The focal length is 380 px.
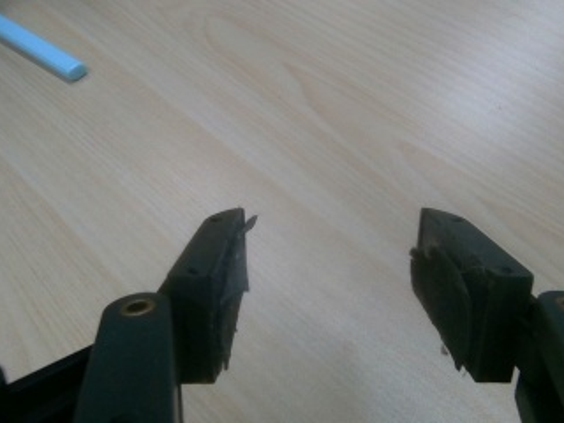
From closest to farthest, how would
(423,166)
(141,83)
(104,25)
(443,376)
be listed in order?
(443,376) < (423,166) < (141,83) < (104,25)

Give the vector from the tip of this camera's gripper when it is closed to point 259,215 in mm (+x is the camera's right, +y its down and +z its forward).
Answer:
(-24, -4, 70)

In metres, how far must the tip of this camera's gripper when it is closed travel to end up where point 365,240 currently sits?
0.069

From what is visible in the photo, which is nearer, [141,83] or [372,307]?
[372,307]

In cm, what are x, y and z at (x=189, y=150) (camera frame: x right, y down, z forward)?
(-4.8, -3.2, 20.0)

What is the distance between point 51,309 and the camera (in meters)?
0.158

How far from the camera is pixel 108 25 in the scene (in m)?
0.251

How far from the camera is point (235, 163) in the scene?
0.197m

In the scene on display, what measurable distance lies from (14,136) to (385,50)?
0.220 metres

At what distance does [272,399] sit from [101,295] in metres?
0.081

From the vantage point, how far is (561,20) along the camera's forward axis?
27.0cm

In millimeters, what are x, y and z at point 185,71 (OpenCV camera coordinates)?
(-57, -84, 231)

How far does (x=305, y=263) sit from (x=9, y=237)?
132 mm

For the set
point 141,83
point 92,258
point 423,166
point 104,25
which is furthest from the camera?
point 104,25

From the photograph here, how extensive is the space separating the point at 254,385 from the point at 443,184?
0.432ft

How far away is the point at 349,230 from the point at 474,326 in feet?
0.354

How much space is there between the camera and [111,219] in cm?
17.9

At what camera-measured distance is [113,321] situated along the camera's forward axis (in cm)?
6.2

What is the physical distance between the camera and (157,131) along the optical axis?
20.6 cm

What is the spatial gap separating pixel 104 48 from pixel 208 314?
0.229 meters

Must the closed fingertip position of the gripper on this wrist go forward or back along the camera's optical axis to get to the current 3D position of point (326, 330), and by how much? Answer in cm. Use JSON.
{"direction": "forward", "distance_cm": 4.3}

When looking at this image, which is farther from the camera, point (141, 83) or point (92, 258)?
point (141, 83)

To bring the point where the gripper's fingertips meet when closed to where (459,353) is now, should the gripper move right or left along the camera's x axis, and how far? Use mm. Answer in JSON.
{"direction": "right", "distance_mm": 23}

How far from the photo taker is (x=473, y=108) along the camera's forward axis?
22.1cm

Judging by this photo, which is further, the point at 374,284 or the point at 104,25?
the point at 104,25

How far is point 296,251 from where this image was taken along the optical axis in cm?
17.3

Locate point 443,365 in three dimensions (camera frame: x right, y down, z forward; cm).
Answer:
(6.4, 6.1, 14.8)
